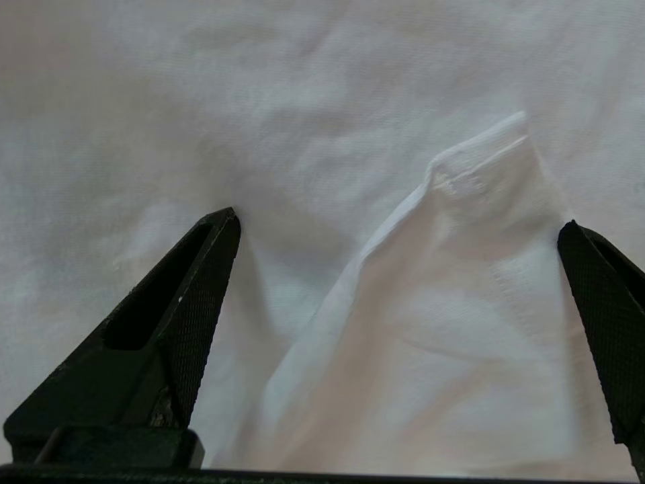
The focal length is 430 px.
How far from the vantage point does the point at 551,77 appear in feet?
0.37

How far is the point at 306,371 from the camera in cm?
13.2

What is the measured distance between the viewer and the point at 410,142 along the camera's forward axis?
11.6 cm

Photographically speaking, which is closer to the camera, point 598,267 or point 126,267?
point 598,267

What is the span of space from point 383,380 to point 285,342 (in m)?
0.03

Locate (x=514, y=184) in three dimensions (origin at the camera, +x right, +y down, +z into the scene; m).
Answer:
(0.055, -0.016, 0.119)

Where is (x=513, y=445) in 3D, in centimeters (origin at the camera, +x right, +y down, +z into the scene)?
(6.2, 6.6, 13.4)

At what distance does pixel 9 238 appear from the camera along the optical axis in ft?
0.38

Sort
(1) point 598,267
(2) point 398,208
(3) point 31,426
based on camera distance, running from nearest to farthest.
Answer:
(3) point 31,426 < (1) point 598,267 < (2) point 398,208

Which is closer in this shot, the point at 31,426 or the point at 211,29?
the point at 31,426

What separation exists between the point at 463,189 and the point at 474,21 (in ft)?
0.14

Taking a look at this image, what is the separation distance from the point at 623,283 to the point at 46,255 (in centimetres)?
13.9

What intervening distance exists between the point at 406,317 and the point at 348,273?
0.073ft

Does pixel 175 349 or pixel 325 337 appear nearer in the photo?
pixel 175 349

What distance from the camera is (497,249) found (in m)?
0.12

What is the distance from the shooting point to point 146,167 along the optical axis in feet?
0.38

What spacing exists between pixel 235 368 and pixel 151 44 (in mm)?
91

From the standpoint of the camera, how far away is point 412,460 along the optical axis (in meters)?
0.14

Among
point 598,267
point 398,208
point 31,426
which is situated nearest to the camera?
point 31,426

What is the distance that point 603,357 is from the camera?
0.09m

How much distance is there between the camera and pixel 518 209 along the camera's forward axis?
0.12m

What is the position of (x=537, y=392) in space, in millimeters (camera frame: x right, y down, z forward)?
(67, 47, 129)
